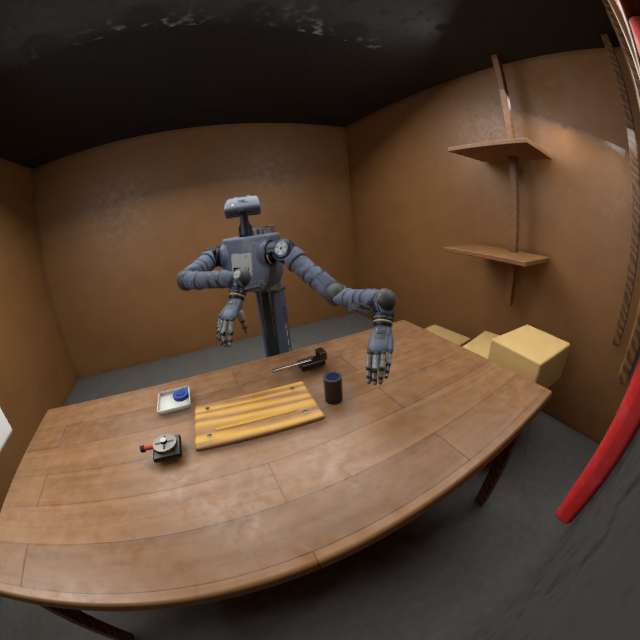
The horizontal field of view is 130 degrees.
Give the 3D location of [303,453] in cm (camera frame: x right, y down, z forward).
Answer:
(-4.4, 35.5, 69.0)

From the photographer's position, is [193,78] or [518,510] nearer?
[518,510]

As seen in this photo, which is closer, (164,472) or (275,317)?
(164,472)

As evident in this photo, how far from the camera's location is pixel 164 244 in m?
2.509

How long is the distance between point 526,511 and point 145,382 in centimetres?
314.2

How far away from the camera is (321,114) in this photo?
2.433 metres

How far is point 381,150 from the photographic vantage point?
2501 mm

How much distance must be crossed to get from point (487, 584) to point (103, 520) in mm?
1380

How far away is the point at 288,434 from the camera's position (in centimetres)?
76.3

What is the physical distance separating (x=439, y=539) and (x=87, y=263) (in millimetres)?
3562

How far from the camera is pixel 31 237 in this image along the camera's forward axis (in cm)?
166.6

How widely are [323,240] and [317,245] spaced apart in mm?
98

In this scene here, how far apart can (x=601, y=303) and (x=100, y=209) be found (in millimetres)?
4119

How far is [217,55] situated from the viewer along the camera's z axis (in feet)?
3.576

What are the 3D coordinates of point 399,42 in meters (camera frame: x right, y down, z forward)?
(0.484, -1.691, 1.066)

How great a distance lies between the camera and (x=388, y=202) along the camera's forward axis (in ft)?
8.720

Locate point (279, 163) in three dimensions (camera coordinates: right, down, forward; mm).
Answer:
(-447, -1726, 2755)

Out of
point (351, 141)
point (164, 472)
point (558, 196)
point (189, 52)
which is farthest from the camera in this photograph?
point (351, 141)

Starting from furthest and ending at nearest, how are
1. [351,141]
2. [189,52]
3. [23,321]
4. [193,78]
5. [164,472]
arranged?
[351,141]
[23,321]
[193,78]
[189,52]
[164,472]

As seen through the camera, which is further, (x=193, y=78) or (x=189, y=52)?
(x=193, y=78)

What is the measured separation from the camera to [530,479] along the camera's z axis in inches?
42.24

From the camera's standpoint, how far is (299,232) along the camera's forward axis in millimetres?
3111

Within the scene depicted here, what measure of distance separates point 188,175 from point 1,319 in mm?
2232
